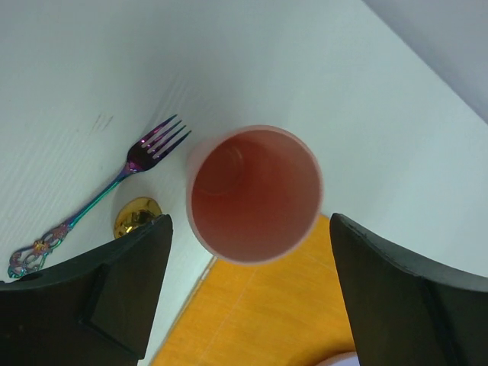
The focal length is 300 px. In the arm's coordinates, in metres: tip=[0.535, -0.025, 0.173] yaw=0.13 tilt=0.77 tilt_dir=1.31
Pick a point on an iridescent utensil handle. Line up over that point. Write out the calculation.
Iridescent utensil handle: at (27, 259)
Where the gripper would land: (197, 178)
Gap right in the picture ≈ -0.154 m
Gap up in the picture ≈ -0.064 m
Picture right, in the arm's axes = (cos(yaw), sin(yaw)) = (cos(0.13), sin(0.13)) = (0.992, 0.130)
Picture up, in the arm's axes = (-sin(yaw), cos(yaw)) = (-0.130, 0.992)
Move = gap right × picture right + gap up × picture up = -0.154 × (0.992, 0.130) + (-0.064) × (-0.130, 0.992) = (-0.144, -0.084) m
Target = tip + move = (0.535, -0.025) + (-0.144, -0.084) = (0.391, -0.109) m
Length of the move = √((-0.144)² + (-0.084)²) = 0.167 m
Already lined up (within 0.02 m)? 0.167 ≥ 0.02, so no
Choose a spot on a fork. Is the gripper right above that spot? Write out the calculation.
Fork: at (149, 150)
Where the gripper would land: (197, 178)
Gap right in the picture ≈ -0.044 m
Gap up in the picture ≈ 0.029 m
Picture right, in the arm's axes = (cos(yaw), sin(yaw)) = (cos(0.13), sin(0.13)) = (0.992, 0.130)
Picture up, in the arm's axes = (-sin(yaw), cos(yaw)) = (-0.130, 0.992)
Move = gap right × picture right + gap up × picture up = -0.044 × (0.992, 0.130) + 0.029 × (-0.130, 0.992) = (-0.047, 0.023) m
Target = tip + move = (0.535, -0.025) + (-0.047, 0.023) = (0.488, -0.002) m
Length of the move = √((-0.047)² + 0.023²) = 0.052 m
Lined up (within 0.02 m)? 0.052 ≥ 0.02, so no
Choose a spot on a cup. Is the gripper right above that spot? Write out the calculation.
Cup: at (255, 192)
Where the gripper would land: (197, 178)
Gap right in the picture ≈ 0.046 m
Gap up in the picture ≈ -0.010 m
Picture right, in the arm's axes = (cos(yaw), sin(yaw)) = (cos(0.13), sin(0.13)) = (0.992, 0.130)
Picture up, in the arm's axes = (-sin(yaw), cos(yaw)) = (-0.130, 0.992)
Move = gap right × picture right + gap up × picture up = 0.046 × (0.992, 0.130) + (-0.010) × (-0.130, 0.992) = (0.047, -0.004) m
Target = tip + move = (0.535, -0.025) + (0.047, -0.004) = (0.582, -0.029) m
Length of the move = √(0.047² + (-0.004)²) = 0.047 m
Lined up (within 0.02 m)? 0.047 ≥ 0.02, so no
